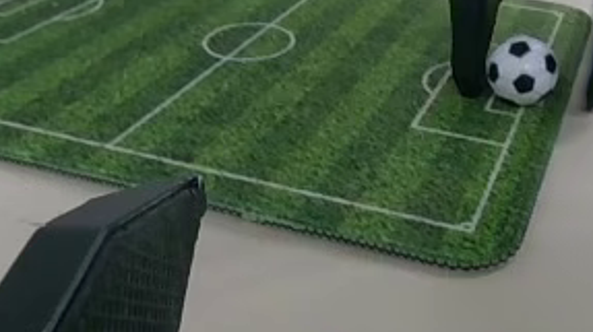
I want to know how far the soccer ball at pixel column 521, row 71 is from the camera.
around 26.6 centimeters
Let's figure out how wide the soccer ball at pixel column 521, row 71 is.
around 2.4 centimeters
